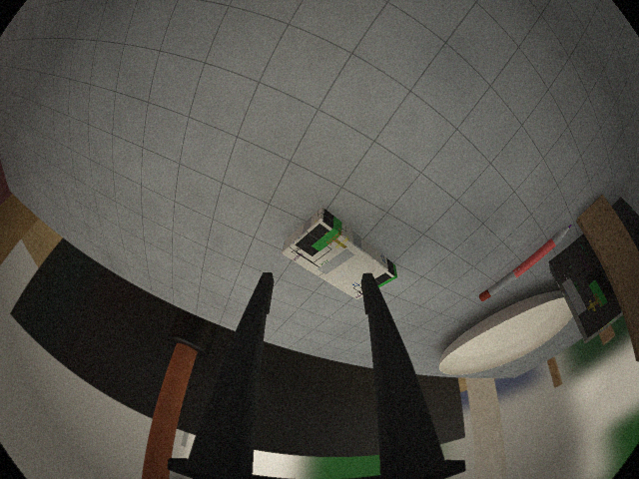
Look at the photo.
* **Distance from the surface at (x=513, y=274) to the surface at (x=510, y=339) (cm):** 24.6 cm
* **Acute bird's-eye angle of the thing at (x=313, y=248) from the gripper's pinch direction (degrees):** 40 degrees
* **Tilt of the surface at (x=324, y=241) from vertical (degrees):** 90 degrees
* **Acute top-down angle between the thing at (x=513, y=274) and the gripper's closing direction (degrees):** 59 degrees
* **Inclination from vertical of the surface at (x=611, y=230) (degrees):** 18 degrees
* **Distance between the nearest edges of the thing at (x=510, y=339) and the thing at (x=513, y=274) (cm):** 3.8 cm
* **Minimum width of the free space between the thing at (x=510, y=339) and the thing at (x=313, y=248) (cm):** 16.2 cm
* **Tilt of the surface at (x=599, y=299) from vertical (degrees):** 0 degrees
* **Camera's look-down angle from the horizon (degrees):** 48 degrees
